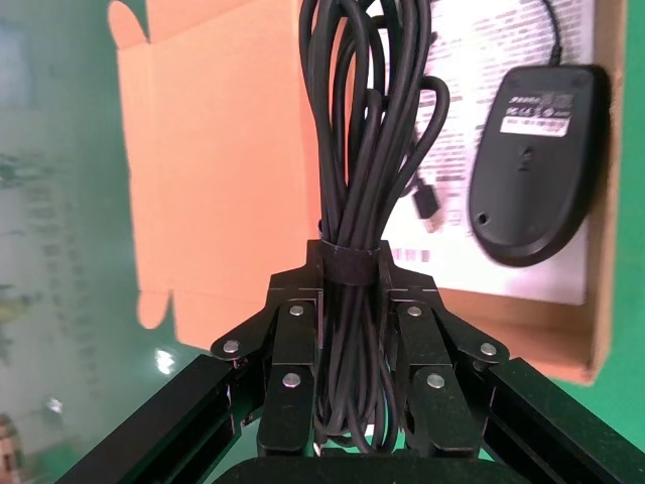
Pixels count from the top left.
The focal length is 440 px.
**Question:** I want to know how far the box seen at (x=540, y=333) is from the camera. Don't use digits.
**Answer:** twenty-five centimetres

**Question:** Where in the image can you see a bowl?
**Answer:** not in frame

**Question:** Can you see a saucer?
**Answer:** no

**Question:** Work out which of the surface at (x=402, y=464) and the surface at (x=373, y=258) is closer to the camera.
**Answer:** the surface at (x=402, y=464)

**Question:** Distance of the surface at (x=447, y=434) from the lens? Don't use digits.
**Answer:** eight centimetres

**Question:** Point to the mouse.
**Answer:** (x=532, y=160)

